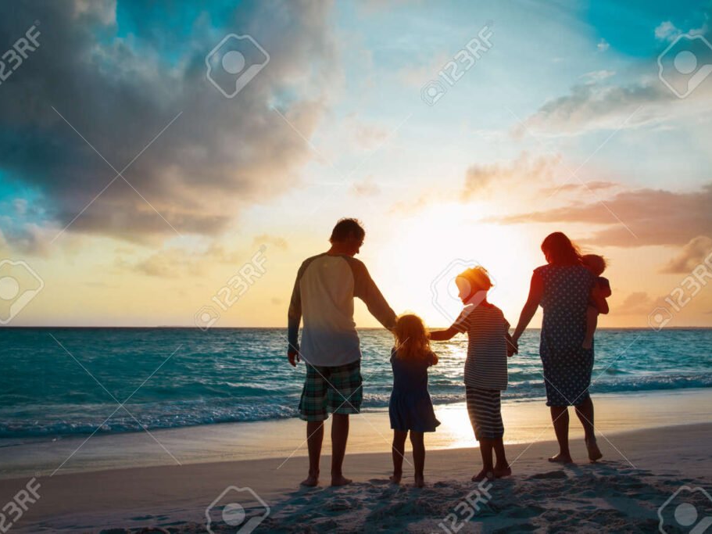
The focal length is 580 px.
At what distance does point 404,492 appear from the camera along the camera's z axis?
3951mm

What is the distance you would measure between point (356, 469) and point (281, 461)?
0.93 metres

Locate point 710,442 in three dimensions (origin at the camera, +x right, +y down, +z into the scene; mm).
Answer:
(3704, 1835, 6174)

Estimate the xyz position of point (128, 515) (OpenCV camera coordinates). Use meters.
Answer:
(-1.46, 1.60, 3.72)

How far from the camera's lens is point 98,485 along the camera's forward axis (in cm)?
472

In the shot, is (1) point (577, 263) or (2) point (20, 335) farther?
(2) point (20, 335)

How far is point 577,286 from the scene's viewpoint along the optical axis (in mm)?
4709

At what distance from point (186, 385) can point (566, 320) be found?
42.3 ft

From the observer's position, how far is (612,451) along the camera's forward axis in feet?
18.7

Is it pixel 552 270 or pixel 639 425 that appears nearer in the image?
pixel 552 270

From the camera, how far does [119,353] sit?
27.5 metres

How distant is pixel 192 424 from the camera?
874 centimetres

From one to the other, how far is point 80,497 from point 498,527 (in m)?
3.10

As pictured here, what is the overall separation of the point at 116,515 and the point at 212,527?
0.92m

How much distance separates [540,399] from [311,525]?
9494 mm

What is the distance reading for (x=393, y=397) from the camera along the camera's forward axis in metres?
4.26

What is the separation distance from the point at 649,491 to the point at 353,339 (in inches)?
83.1

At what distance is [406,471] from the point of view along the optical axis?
4.91 meters

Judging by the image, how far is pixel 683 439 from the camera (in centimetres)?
650

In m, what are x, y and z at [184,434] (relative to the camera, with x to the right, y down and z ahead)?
(-2.30, 2.23, 7.74)

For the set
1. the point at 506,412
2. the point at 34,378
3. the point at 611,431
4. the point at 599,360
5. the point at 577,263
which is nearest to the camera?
the point at 577,263

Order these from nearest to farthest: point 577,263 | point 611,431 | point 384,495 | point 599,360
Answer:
point 384,495 < point 577,263 < point 611,431 < point 599,360

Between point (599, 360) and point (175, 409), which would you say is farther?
point (599, 360)
